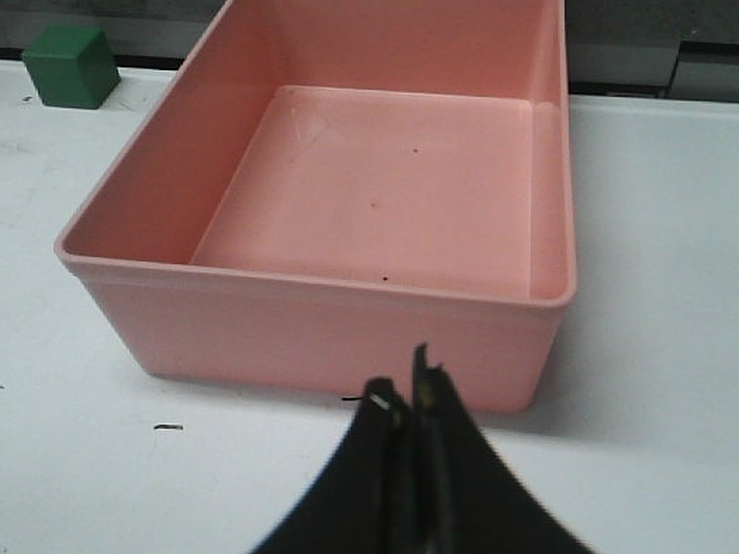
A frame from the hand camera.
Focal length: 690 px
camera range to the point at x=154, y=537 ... 0.343 metres
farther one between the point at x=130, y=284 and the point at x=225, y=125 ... the point at x=225, y=125
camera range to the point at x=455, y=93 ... 0.570 metres
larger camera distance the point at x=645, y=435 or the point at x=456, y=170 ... the point at x=456, y=170
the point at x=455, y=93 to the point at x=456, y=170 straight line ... 0.097 metres
